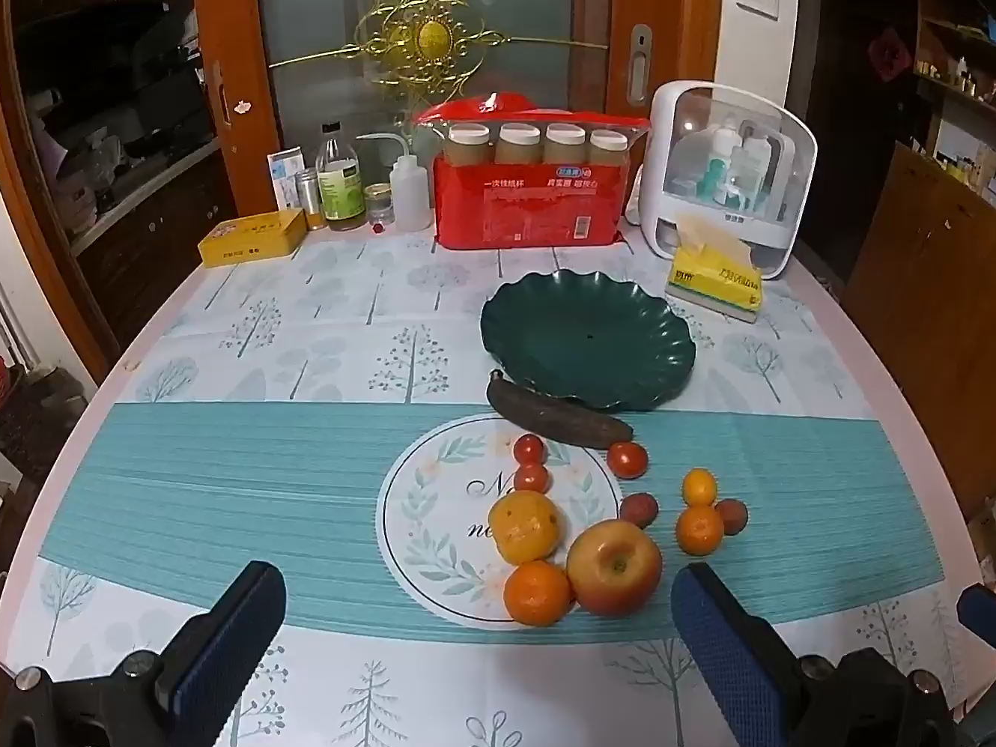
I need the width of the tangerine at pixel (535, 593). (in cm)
around 4.7 centimeters
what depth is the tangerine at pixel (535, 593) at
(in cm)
around 29.3 centimeters
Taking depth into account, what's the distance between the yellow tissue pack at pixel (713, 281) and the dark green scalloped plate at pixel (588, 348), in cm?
around 22.8 centimeters
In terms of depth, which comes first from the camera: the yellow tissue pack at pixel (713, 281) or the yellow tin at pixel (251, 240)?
the yellow tissue pack
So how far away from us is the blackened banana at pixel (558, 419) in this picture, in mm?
around 401 millimeters
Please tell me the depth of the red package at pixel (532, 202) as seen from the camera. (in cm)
around 59.6 centimeters
